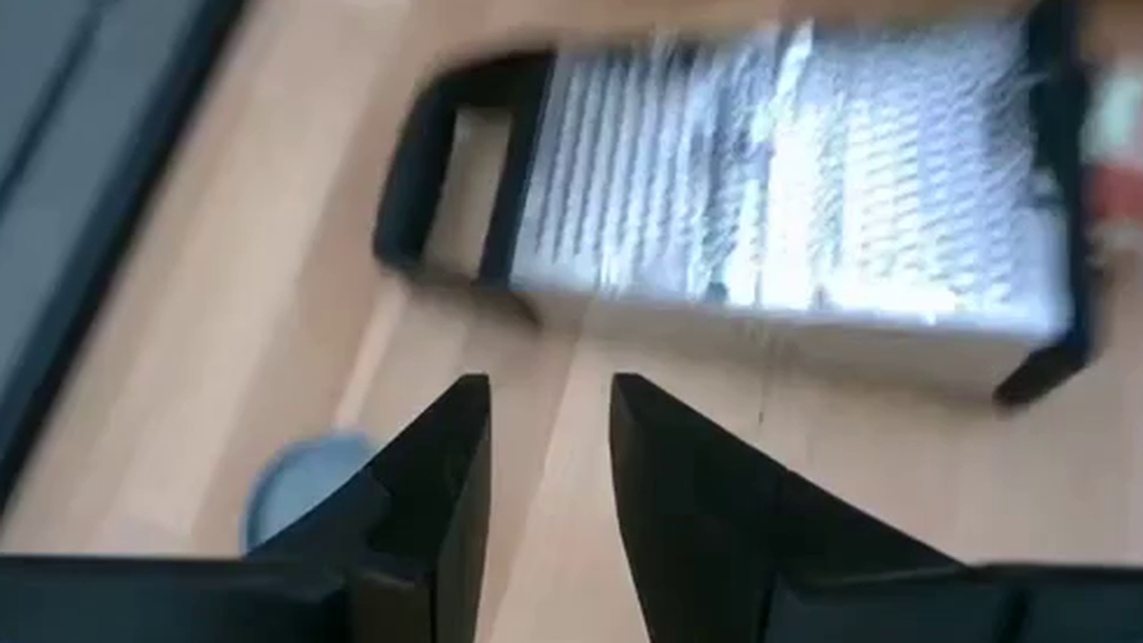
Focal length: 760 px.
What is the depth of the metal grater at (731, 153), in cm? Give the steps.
Actual size ~ 16.2 cm
Opposite edges: (539, 137), (1047, 181)
Apparent size = sqrt((1047 - 539)**2 + (181 - 137)**2) = 510 px
Distance = focal length * actual size / apparent size = 760 * 16.2 / 510 = 24.1 cm
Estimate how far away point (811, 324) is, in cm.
23.8
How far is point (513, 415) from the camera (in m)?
0.310
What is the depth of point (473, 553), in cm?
7.9
